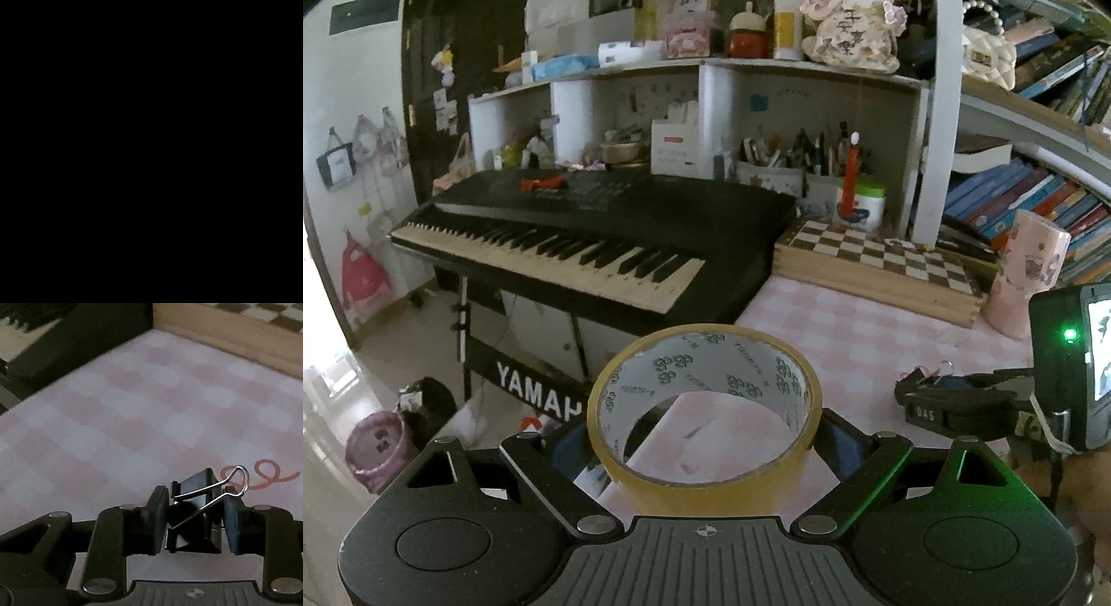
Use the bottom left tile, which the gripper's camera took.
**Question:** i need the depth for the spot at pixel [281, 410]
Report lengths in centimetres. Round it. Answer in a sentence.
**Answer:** The distance from the camera to the spot at pixel [281, 410] is 25 cm.

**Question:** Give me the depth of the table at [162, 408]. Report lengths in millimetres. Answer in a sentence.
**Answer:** The depth of the table at [162, 408] is 259 mm.

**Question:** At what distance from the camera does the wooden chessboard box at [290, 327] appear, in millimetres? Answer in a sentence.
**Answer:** The wooden chessboard box at [290, 327] appears at a camera distance of 259 mm.

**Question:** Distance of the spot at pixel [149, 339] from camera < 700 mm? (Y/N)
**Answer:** Y.

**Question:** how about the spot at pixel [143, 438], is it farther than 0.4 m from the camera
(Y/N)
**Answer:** N.

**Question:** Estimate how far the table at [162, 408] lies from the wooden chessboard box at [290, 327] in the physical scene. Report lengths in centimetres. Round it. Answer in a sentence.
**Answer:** Measured point to point, the wooden chessboard box at [290, 327] and the table at [162, 408] are 14 cm apart.

